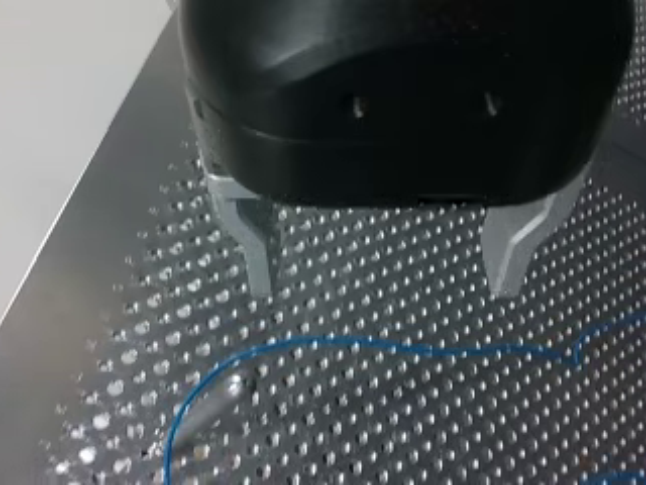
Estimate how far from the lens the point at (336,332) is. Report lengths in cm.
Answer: 43.4 centimeters
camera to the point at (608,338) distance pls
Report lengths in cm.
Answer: 54.2 centimeters
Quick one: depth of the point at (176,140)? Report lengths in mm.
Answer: 448 millimeters
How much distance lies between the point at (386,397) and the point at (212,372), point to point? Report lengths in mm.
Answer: 126 millimeters
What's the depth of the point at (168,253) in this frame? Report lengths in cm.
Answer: 40.9 centimeters
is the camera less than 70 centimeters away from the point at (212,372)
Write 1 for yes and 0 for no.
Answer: 1
